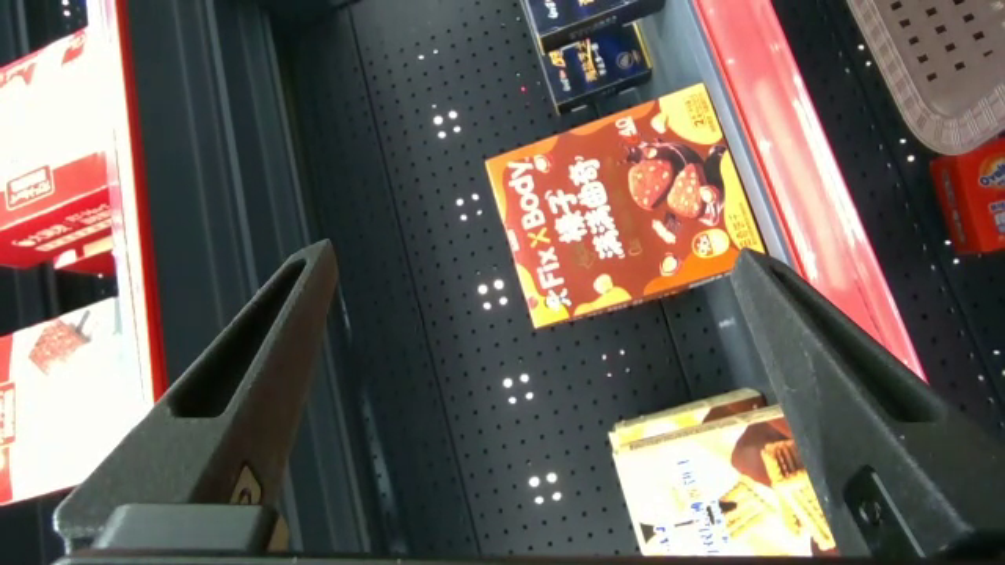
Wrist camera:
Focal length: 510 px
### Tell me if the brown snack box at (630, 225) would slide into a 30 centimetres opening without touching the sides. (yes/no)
yes

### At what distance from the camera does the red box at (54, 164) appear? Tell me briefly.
Approximately 47.8 centimetres.

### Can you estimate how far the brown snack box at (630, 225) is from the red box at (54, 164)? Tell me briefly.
Looks like 53.2 centimetres.

